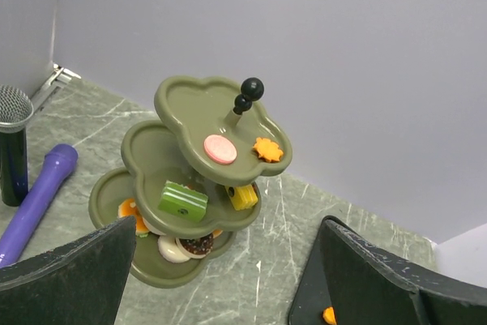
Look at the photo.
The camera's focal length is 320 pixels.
Left or right of the gripper: the orange pastry at pixel [128, 207]? left
What's the distance between the gripper's fingertips and the microphone at pixel [7, 109] (cm)? Digits only. 33.9
Range to the orange pastry at pixel [128, 207] (cm)? Digits only. 54.5
